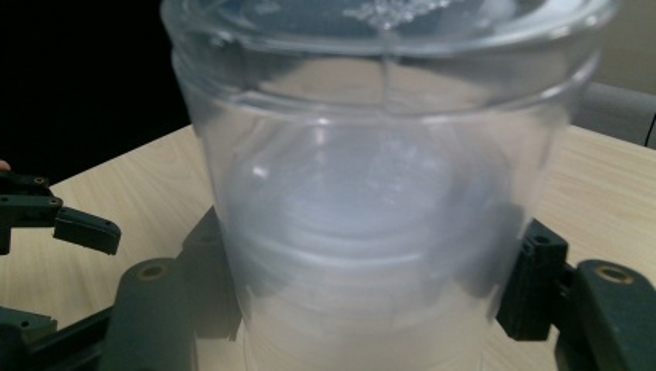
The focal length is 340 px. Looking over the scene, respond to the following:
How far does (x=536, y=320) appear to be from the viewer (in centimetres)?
7.4

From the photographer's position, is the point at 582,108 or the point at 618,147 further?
the point at 582,108

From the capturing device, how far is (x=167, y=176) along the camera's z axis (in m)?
0.376

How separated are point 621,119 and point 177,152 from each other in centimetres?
163.6

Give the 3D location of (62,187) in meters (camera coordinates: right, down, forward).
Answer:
(-0.298, 0.003, 0.376)

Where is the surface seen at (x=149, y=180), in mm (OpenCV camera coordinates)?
(-200, -6, 377)

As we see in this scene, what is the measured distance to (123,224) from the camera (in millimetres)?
325

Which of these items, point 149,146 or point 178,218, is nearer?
point 178,218

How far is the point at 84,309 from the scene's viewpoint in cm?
25.6

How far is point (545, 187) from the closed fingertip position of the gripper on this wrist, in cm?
26.3

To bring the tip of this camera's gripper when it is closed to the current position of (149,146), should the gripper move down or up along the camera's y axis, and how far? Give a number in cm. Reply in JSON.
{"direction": "up", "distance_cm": 5.7}

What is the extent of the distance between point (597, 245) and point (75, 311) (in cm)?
40.0

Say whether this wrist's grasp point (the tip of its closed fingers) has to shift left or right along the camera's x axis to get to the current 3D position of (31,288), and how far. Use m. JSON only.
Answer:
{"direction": "left", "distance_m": 0.255}

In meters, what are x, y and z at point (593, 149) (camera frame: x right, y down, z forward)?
(0.266, -0.036, 0.334)

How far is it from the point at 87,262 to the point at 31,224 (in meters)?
0.093

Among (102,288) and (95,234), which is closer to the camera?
(95,234)

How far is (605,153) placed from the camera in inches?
12.85

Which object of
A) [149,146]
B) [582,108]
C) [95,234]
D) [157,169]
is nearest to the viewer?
[95,234]

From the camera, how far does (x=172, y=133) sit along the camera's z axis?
0.449 metres

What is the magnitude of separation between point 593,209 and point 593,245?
42mm

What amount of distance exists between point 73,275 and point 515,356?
1.116 feet

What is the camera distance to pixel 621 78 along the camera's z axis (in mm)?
1254

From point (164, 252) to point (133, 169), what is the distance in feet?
0.510

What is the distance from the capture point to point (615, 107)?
131.4 cm

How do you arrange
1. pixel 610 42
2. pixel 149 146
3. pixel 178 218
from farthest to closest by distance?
pixel 610 42 > pixel 149 146 > pixel 178 218

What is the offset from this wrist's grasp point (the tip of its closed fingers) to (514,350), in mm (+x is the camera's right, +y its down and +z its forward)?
(104, 93, 89)

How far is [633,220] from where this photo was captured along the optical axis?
26.4 cm
